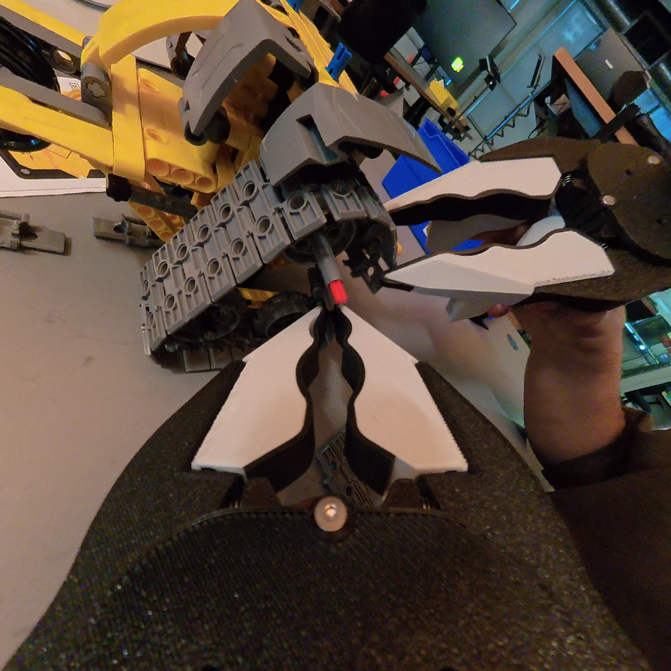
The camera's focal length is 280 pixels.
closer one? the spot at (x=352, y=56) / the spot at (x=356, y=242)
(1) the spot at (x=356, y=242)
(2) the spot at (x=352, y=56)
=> 1
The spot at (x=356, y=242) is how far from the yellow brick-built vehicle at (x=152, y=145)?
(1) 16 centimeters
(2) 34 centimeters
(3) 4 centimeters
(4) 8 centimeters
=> 4
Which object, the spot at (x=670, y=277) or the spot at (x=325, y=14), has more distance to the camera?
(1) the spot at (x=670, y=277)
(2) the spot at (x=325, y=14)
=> 2
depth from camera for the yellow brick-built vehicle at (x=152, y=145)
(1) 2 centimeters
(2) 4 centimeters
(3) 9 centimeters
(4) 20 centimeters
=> 3
